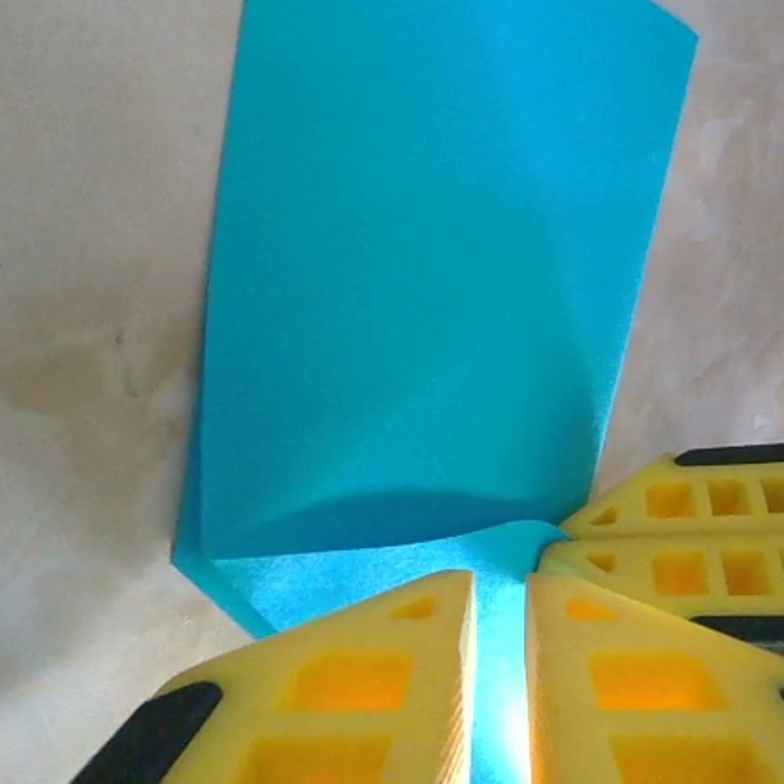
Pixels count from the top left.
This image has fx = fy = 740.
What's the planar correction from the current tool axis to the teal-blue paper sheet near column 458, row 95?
left: 0.007 metres, then up: 0.055 metres
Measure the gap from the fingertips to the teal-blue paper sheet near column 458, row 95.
0.075 metres
